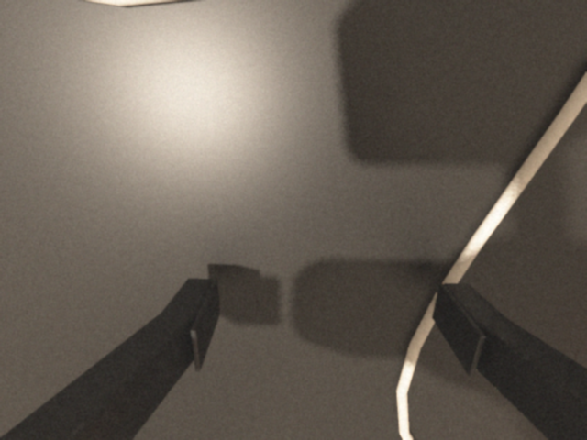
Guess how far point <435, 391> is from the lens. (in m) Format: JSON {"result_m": 0.147}
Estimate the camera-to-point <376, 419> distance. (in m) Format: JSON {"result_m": 0.154}
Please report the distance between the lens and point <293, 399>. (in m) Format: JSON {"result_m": 0.150}
